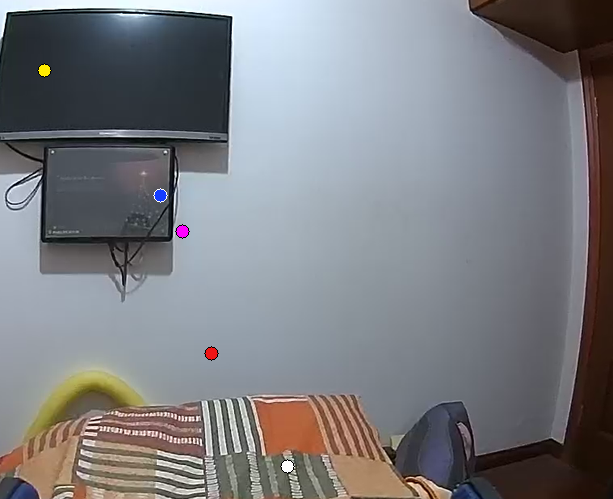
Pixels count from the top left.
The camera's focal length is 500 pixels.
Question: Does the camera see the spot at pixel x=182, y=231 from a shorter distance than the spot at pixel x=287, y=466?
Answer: nope

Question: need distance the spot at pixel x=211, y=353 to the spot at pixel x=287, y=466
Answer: Straight line: 0.87 m.

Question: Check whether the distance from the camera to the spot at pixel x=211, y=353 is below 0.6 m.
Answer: nope

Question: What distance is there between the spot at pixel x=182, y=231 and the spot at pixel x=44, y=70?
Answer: It comes to 0.68 m.

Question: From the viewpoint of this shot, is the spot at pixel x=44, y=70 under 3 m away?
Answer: yep

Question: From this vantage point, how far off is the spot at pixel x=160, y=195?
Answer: Depth: 1.42 m.

